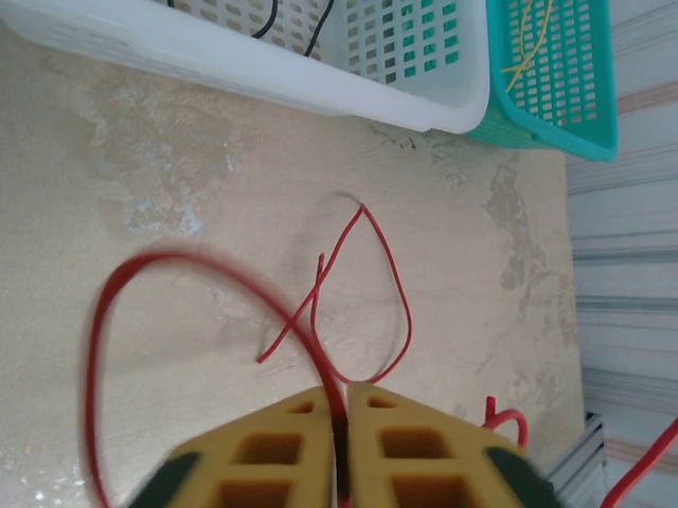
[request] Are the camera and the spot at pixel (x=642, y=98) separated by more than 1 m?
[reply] No.
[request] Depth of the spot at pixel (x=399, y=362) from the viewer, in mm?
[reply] 340 mm.
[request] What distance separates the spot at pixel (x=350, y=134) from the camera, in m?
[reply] 0.317 m.
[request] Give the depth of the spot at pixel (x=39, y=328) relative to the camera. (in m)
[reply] 0.182 m.
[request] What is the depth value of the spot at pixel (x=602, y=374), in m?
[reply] 0.643 m.
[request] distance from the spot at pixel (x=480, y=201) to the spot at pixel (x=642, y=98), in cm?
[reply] 36.8 cm.
